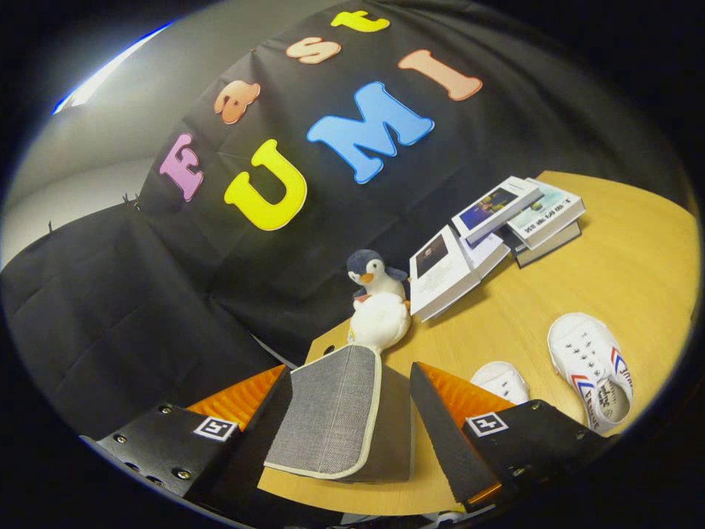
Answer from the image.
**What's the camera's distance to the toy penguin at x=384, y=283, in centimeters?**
62.6 centimeters

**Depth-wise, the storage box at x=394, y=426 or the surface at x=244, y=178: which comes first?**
the storage box at x=394, y=426

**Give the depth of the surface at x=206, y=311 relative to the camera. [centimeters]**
96.3 centimeters

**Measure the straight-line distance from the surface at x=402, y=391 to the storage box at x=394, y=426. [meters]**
0.094 meters

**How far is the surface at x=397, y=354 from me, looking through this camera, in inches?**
20.1 inches

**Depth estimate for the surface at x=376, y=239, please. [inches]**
32.7 inches

